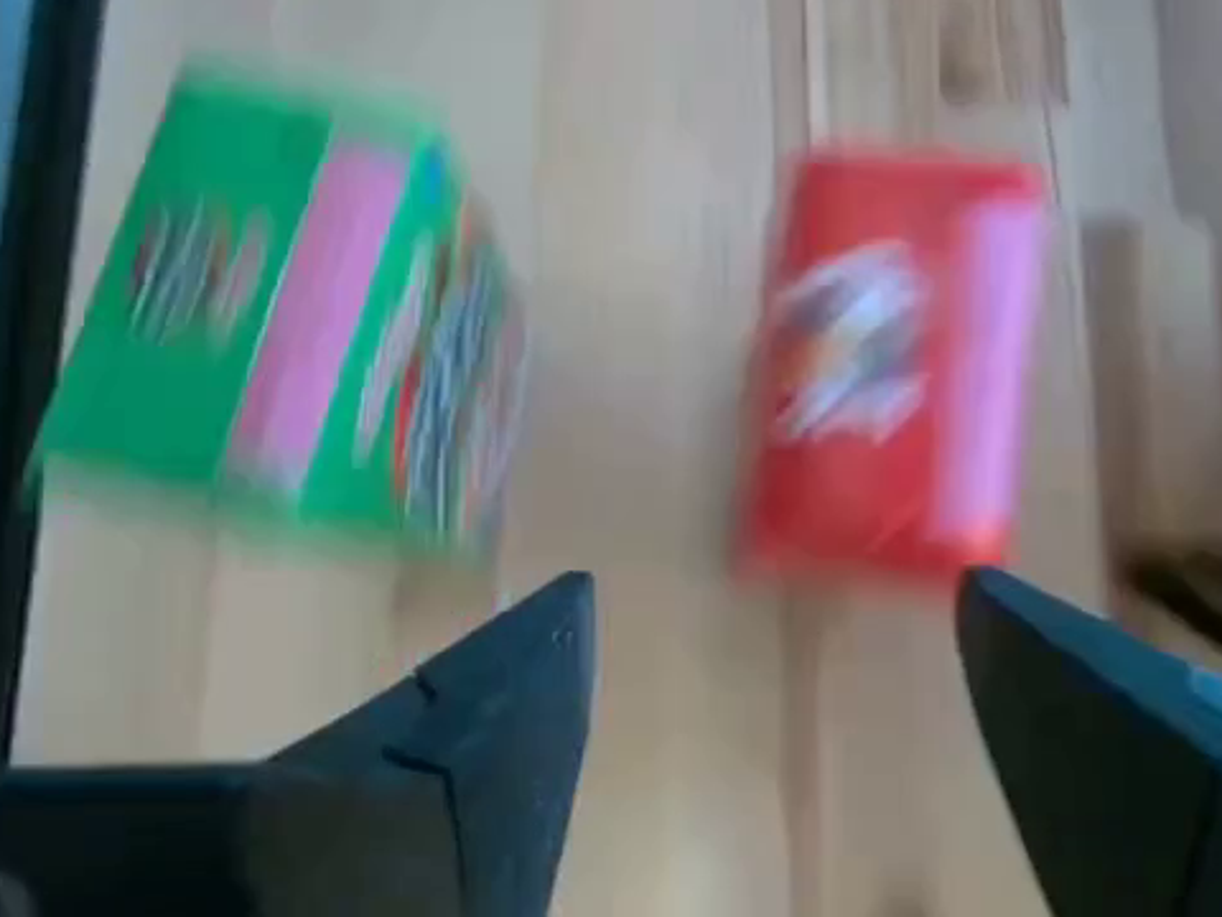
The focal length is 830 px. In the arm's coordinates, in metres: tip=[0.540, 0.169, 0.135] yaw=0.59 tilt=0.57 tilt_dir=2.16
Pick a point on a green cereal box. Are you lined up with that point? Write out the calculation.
Green cereal box: pixel (296, 370)
Spot straight below the gripper: (744, 621)
Offset right in the image ≈ -0.074 m
Offset up in the image ≈ 0.035 m
Image right, in the arm's axes = (cos(yaw), sin(yaw)) = (cos(0.59), sin(0.59)) = (0.831, 0.556)
Image up, in the arm's axes = (-sin(yaw), cos(yaw)) = (-0.556, 0.831)
Move = offset right · image right + offset up · image up = -0.074 · (0.831, 0.556) + 0.035 · (-0.556, 0.831) = (-0.081, -0.012) m
New position = tip + move = (0.540, 0.169) + (-0.081, -0.012) = (0.459, 0.157) m
Length of the move = √((-0.081)² + (-0.012)²) = 0.082 m
Lined up (within 0.02 m)? 0.082 ≥ 0.02, so no
